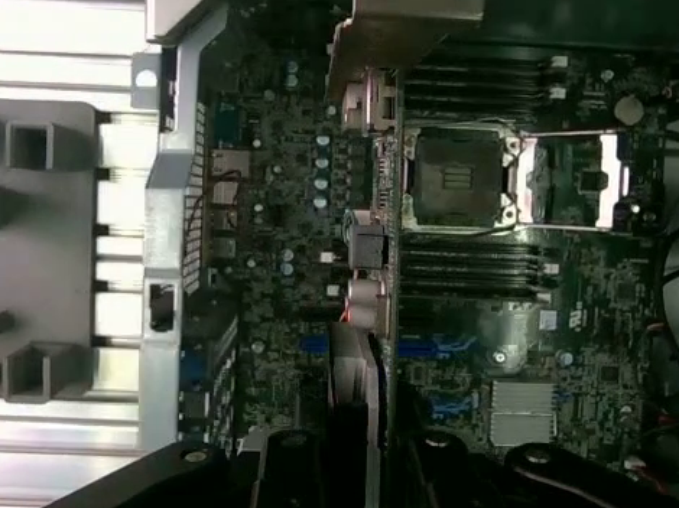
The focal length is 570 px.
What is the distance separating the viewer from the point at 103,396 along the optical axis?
0.408m

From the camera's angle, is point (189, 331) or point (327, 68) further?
point (327, 68)

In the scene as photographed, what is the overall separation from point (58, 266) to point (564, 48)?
376mm

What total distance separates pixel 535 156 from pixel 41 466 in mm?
408

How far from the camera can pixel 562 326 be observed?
396mm

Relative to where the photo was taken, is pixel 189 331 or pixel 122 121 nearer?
pixel 189 331

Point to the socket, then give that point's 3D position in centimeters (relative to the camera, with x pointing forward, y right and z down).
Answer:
(467, 178), at (38.2, 8.6, -5.1)

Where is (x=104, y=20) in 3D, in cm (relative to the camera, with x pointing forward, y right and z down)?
(38.5, -16.5, -16.4)

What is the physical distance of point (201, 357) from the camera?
27.8 cm

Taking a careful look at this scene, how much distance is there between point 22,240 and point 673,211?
0.453 m

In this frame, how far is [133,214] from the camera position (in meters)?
0.398

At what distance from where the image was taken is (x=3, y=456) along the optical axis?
409 mm

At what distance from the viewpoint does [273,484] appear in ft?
0.305

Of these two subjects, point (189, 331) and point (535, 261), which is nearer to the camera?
point (189, 331)

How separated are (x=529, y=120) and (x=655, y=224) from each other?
0.113m

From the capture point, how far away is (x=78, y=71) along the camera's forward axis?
1.273 feet

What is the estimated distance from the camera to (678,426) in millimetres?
392

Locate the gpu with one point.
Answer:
[366, 306]

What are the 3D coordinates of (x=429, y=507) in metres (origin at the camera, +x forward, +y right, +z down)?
(0.087, 0.013, 0.038)
